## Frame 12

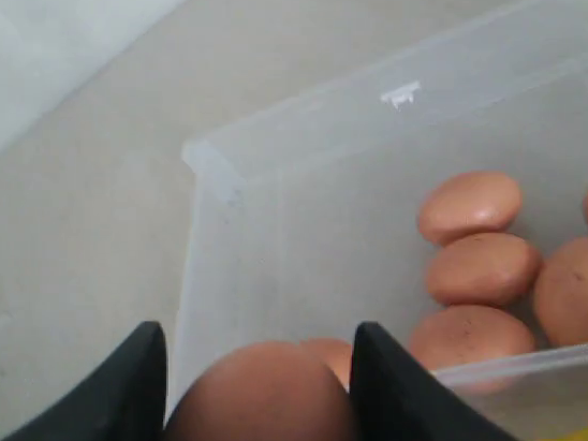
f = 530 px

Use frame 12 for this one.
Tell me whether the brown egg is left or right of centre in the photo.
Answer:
right
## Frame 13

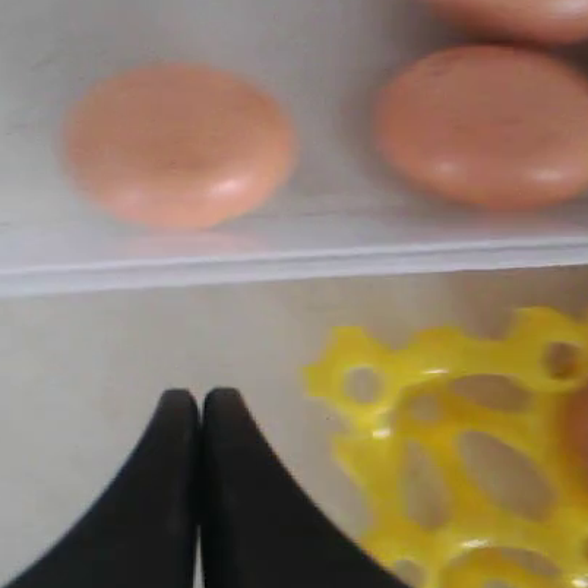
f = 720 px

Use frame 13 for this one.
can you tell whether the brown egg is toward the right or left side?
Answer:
left
